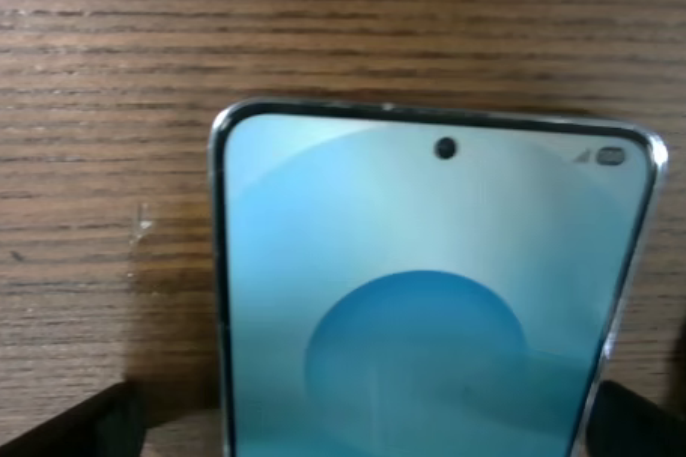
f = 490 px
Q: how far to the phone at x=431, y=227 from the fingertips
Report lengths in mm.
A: Around 39 mm.
